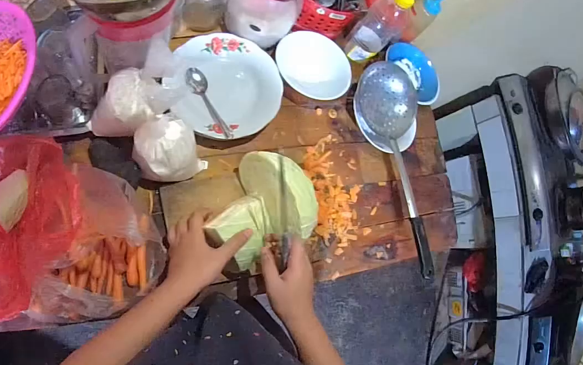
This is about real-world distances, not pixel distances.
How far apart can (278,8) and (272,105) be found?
189mm

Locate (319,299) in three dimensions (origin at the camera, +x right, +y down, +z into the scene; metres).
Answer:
(0.130, 0.492, 1.403)

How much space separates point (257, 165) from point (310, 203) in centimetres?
10.2

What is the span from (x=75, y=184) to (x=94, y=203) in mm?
68

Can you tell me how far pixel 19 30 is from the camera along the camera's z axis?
14.41 inches

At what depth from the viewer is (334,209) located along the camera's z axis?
650 mm

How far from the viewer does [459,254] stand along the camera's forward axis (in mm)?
1640

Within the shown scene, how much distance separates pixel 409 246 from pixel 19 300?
75.0 cm

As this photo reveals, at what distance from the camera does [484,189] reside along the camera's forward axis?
149.1cm

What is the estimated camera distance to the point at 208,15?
60.7 centimetres

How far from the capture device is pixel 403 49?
0.76 metres

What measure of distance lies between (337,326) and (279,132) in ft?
3.55

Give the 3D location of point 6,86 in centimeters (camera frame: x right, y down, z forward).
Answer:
(-42.7, -17.0, 37.6)

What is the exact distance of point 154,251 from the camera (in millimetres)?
507

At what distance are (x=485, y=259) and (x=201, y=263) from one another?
1598 mm

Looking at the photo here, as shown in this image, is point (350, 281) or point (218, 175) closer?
point (218, 175)

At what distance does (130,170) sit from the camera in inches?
20.04

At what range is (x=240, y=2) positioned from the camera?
56.4 centimetres

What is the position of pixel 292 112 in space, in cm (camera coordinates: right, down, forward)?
(0.4, -13.9, 67.0)
